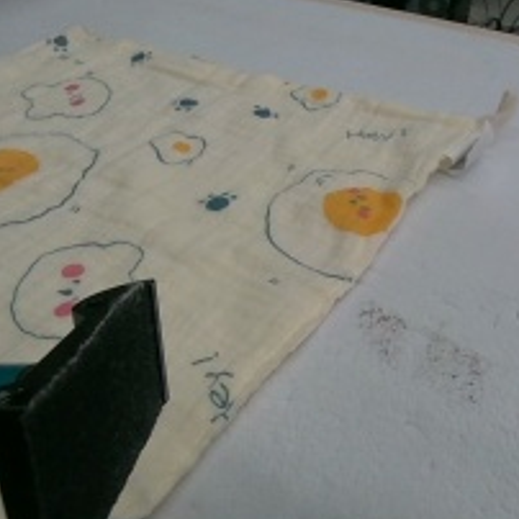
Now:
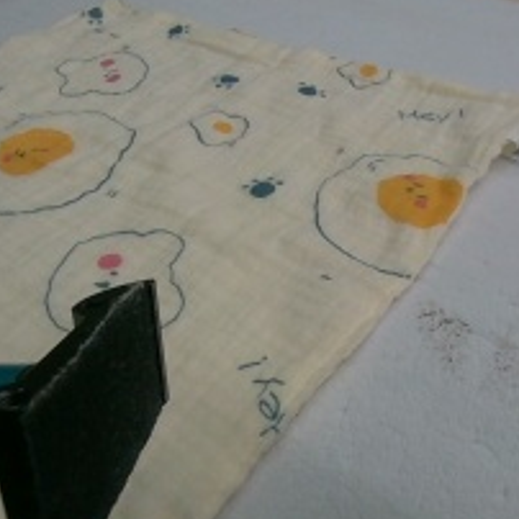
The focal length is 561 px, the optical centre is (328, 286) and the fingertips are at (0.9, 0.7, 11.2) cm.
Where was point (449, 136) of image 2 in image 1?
[392, 153]
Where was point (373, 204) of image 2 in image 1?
[320, 215]
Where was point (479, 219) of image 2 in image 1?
[416, 227]
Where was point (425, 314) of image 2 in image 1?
[365, 312]
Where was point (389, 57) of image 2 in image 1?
[338, 82]
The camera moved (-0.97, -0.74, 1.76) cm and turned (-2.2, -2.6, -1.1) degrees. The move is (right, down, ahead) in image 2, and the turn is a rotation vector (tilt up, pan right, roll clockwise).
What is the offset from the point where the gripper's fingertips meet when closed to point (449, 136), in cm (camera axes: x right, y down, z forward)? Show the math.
Match in image 1: (392, 153)
Lens distortion: small
With the camera's turn undone = (392, 153) rotated by (2.2, 2.6, 1.1) degrees = (422, 131)
Parallax in x = 422 - 449 = -27 px
Pixels from centre = 422 - 328 = 94 px
Depth = (focal length × move right - pixels from centre × move ahead) / parallax = (561 × (-0.97) - 94 × 1.76) / (-27) = (-544.17 - 165.44) / (-27) = -709.61 / (-27) = 26.3 cm
Right of the camera = (x - centre x) × depth / focal length = (449 - 328) × 26.3 / 561 = 5.7 cm
Down from the camera = (y - centre y) × depth / focal length = (136 - 286) × 26.3 / 561 = -7.0 cm
From the fingertips = (right, down, depth) - fingertips = (5.7, -7.0, 26.3) - (0.9, 0.7, 11.2) = (4.8, -7.7, 15.1) cm
Between the fingers? no
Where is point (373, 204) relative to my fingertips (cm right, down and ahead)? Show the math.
Match in image 1: (320, 215)
Lens distortion: small
With the camera's turn undone = (320, 215) rotated by (2.2, 2.6, 1.1) degrees = (347, 193)
Parallax in x = 347 - 373 = -26 px
Pixels from centre = 347 - 328 = 19 px
Depth = (focal length × move right - pixels from centre × move ahead) / parallax = (561 × (-0.97) - 19 × 1.76) / (-26) = (-544.17 - 33.44) / (-26) = -577.61 / (-26) = 22.2 cm
Right of the camera = (x - centre x) × depth / focal length = (373 - 328) × 22.2 / 561 = 1.8 cm
Down from the camera = (y - centre y) × depth / focal length = (204 - 286) × 22.2 / 561 = -3.2 cm
From the fingertips = (right, down, depth) - fingertips = (1.8, -3.2, 22.2) - (0.9, 0.7, 11.2) = (0.9, -3.9, 11.0) cm
Between the fingers? no
